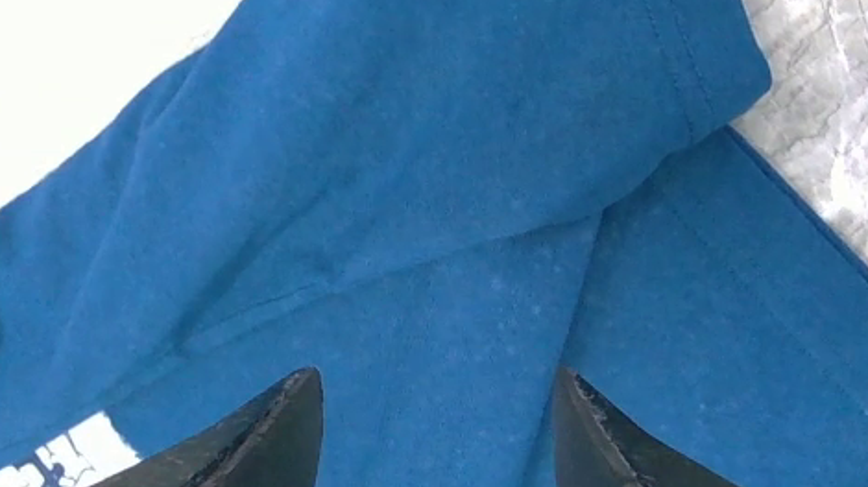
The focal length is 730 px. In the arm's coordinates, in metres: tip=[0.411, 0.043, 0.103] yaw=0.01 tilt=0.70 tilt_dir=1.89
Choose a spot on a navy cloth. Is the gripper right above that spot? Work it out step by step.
Navy cloth: pixel (447, 174)
Going straight down, the gripper lands at: (512, 303)
Error right in the picture ≈ -0.019 m
Error up in the picture ≈ 0.040 m
Picture right, in the arm's axes = (cos(yaw), sin(yaw)) = (cos(0.01), sin(0.01)) = (1.000, 0.010)
Picture up, in the arm's axes = (-sin(yaw), cos(yaw)) = (-0.010, 1.000)
Move = error right × picture right + error up × picture up = -0.019 × (1.000, 0.010) + 0.040 × (-0.010, 1.000) = (-0.019, 0.040) m
New position = tip + move = (0.411, 0.043) + (-0.019, 0.040) = (0.392, 0.083) m
Length of the move = √((-0.019)² + 0.040²) = 0.044 m
Lined up (within 0.02 m)? 0.044 ≥ 0.02, so no
